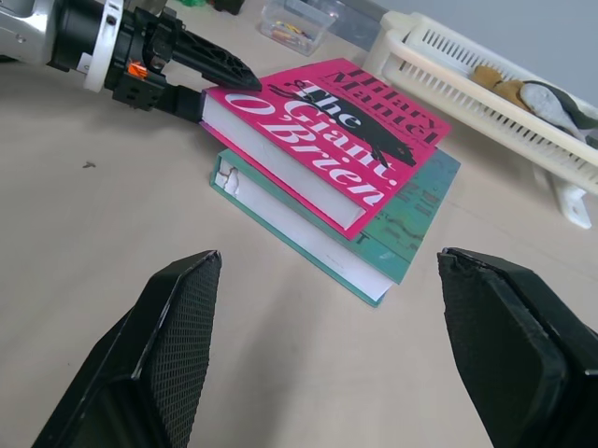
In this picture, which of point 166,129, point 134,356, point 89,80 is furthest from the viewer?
point 166,129

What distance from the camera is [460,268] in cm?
9.0

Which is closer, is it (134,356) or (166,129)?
(134,356)

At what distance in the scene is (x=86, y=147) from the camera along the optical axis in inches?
10.91

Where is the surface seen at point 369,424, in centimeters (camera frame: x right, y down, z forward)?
(4.4, 11.8, 21.1)

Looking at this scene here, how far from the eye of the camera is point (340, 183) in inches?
10.03

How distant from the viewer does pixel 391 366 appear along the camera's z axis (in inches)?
9.62

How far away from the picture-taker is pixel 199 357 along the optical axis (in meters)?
0.083

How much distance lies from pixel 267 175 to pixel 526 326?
0.224m

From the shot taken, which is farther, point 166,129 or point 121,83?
point 166,129

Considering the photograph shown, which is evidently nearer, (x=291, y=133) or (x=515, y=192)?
(x=291, y=133)

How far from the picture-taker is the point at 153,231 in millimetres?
249

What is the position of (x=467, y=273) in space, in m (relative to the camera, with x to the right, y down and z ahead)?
(0.041, 0.012, 0.085)

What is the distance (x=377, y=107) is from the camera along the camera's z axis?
0.366 metres

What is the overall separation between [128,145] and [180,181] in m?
0.054

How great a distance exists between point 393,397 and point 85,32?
0.303 metres

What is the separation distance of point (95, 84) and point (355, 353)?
25.0 centimetres

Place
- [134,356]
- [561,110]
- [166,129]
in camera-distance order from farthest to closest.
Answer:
[561,110] → [166,129] → [134,356]

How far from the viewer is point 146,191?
0.886 ft

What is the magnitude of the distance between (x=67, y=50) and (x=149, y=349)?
249 millimetres

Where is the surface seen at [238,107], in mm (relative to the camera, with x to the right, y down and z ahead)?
(-42, -86, 275)

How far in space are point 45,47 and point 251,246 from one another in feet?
0.601

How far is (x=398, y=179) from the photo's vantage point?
0.286 m
